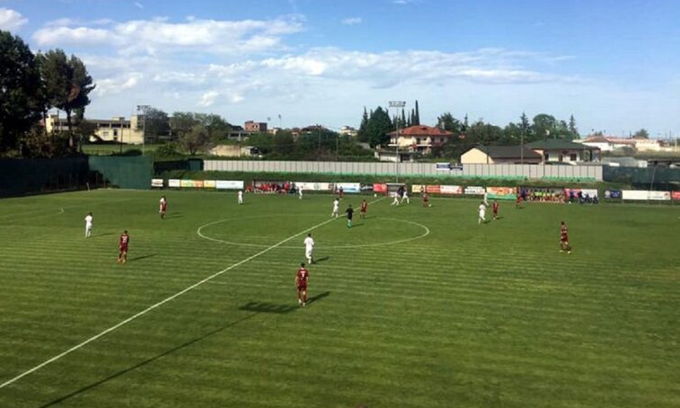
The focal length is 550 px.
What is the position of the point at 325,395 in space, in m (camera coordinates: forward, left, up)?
(12.43, 0.33, -4.36)

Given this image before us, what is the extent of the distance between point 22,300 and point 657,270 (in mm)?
27150

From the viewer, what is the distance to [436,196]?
69.5 meters

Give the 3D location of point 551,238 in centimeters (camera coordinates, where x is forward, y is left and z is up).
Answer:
(3506, -1358, -222)

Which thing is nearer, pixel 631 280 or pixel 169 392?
pixel 169 392

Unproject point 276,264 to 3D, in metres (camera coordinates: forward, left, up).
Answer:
(26.55, 3.10, -2.95)

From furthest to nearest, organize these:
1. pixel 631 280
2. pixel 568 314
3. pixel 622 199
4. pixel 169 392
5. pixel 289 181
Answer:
1. pixel 289 181
2. pixel 622 199
3. pixel 631 280
4. pixel 568 314
5. pixel 169 392

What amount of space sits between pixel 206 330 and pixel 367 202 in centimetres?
4369

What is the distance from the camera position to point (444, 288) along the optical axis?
22.2 metres

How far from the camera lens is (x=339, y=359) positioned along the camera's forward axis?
1461cm

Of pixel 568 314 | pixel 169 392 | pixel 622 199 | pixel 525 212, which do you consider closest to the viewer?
pixel 169 392

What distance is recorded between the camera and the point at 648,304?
65.8ft

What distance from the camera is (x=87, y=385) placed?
509 inches

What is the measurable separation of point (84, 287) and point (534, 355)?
56.2 ft

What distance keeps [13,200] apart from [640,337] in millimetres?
62099

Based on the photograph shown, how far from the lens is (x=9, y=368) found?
13.9m

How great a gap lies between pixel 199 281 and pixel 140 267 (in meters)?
4.49

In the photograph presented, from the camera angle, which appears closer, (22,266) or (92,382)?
(92,382)

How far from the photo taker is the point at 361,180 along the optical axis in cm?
7664

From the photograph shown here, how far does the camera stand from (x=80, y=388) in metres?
12.8

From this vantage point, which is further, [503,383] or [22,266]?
[22,266]

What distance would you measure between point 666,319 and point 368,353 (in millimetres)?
10578

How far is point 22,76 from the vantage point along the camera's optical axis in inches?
2912
